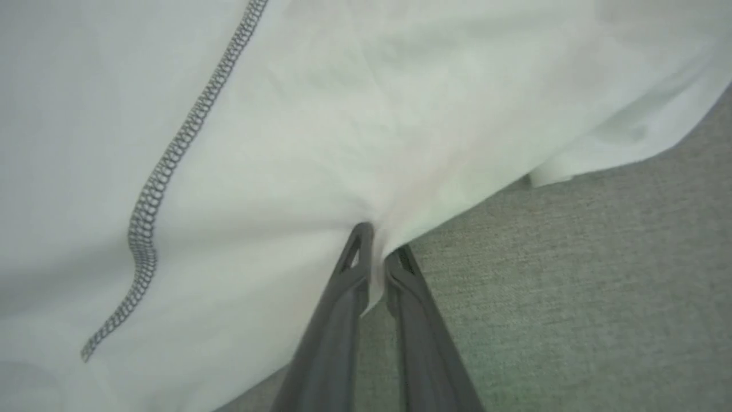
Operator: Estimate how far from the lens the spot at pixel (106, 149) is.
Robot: About 0.128 m
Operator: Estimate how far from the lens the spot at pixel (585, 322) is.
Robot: About 0.097 m
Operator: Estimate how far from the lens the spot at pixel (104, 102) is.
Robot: About 0.131 m
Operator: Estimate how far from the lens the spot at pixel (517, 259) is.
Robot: About 0.102 m
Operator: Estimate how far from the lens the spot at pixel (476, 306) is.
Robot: About 0.103 m
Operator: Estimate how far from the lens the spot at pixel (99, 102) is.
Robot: About 0.131 m
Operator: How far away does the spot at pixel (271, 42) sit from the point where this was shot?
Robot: About 0.122 m
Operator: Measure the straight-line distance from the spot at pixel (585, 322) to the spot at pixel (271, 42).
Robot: About 0.167 m
